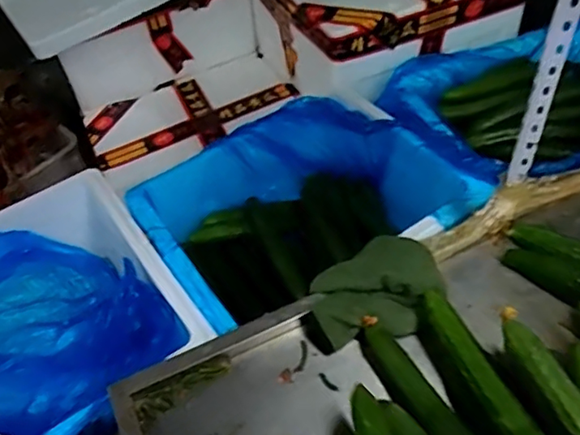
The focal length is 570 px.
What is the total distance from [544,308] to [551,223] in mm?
123

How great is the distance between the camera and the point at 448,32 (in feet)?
3.607

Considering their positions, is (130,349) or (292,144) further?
(292,144)

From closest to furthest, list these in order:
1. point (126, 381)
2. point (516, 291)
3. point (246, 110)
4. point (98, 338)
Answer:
point (126, 381) → point (516, 291) → point (98, 338) → point (246, 110)

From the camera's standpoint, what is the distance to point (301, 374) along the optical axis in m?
0.603

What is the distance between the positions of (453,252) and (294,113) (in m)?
0.441

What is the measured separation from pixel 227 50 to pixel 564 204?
92.2 centimetres

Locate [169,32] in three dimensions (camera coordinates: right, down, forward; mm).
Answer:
(-271, -416, 1283)

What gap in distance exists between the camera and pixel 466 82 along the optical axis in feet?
3.456

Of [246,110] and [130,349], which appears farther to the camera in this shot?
[246,110]

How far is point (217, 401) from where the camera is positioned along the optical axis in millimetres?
597

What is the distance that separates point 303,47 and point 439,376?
0.781 meters

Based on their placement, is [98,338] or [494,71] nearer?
[98,338]

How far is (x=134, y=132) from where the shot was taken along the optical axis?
1.270m

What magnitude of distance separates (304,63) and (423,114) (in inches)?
13.10

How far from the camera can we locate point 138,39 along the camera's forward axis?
4.115 feet

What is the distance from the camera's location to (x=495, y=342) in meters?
0.610

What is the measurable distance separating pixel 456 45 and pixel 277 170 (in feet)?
1.446

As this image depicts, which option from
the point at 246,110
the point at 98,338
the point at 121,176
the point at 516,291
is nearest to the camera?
the point at 516,291

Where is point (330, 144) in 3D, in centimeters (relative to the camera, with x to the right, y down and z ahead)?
(7.4, -13.2, 104.3)

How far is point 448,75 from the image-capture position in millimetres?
1052

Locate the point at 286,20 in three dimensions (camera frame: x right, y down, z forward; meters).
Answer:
(-0.007, -0.400, 1.164)

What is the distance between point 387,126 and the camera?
957 millimetres
